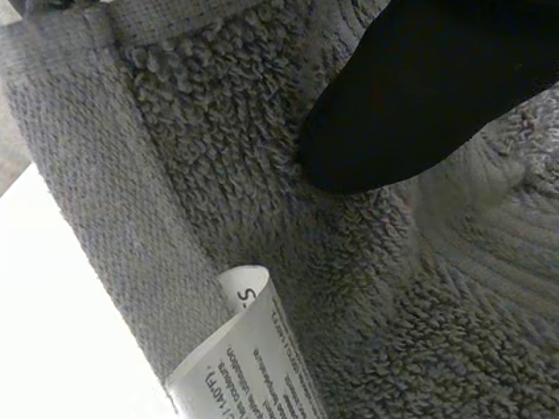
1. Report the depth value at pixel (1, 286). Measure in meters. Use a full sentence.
From the viewpoint of this photo, pixel (1, 286) is 0.356 meters away.
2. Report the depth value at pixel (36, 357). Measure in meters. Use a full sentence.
From the viewpoint of this photo, pixel (36, 357) is 0.270 meters away.
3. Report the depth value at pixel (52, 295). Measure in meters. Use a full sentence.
From the viewpoint of this photo, pixel (52, 295) is 0.298 meters away.
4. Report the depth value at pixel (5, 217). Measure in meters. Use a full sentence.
From the viewpoint of this photo, pixel (5, 217) is 0.441 meters away.
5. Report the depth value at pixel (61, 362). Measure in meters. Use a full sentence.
From the viewpoint of this photo, pixel (61, 362) is 0.254 meters away.
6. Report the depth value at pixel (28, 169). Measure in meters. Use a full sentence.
From the viewpoint of this photo, pixel (28, 169) is 0.487 meters away.
